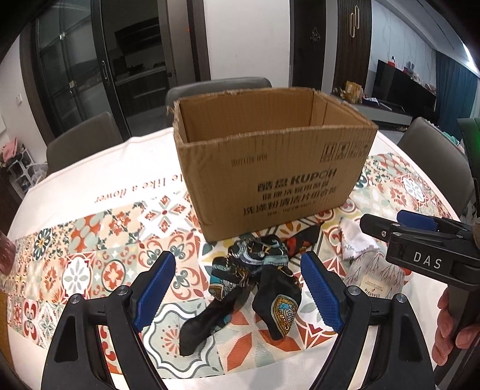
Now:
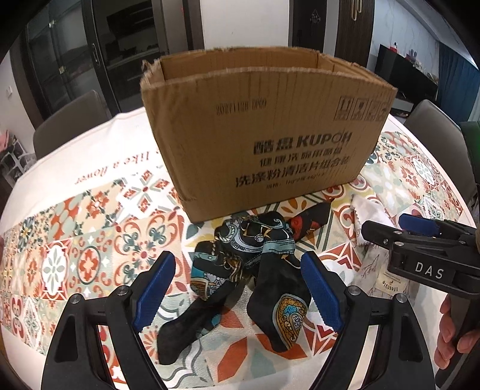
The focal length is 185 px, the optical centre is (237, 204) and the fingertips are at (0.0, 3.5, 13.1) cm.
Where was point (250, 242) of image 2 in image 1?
[254, 256]
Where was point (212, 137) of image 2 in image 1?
[228, 181]
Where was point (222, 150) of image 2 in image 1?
[234, 190]
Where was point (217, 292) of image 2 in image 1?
[230, 294]
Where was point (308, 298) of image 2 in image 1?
[298, 299]
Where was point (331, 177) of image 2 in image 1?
[322, 204]
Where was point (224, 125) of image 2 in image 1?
[236, 173]
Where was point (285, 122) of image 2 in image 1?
[282, 167]
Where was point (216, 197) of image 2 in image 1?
[228, 222]
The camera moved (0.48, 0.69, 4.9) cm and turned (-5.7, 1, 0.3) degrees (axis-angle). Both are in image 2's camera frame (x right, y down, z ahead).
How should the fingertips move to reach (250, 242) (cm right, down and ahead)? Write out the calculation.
In image 1: (254, 256)
Lens distortion: small
With the camera's turn undone = (254, 256) rotated by (5.7, -1, -0.3) degrees = (251, 236)
Parallax in y = 236 − 242 = -6 px, too small to triangulate
Depth ≈ 12.7 cm
Right of the camera = (x − centre x) × depth ÷ focal length = (250 − 237) × 12.7 ÷ 185 = 0.9 cm
Down from the camera = (y − centre y) × depth ÷ focal length = (242 − 204) × 12.7 ÷ 185 = 2.6 cm
Offset = (right, down, depth) − fingertips = (0.9, 2.6, 12.7) − (0.0, 3.5, 13.1) = (0.9, -0.9, -0.4) cm
Between the fingers? yes
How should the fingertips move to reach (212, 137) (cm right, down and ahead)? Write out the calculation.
In image 1: (228, 181)
Lens distortion: too large to triangulate
Depth ≈ 11.6 cm
Right of the camera ≈ -1.7 cm
Down from the camera ≈ -4.4 cm
Offset = (right, down, depth) − fingertips = (-1.7, -4.4, 11.6) − (0.0, 3.5, 13.1) = (-1.7, -7.9, -1.5) cm
Between the fingers? no
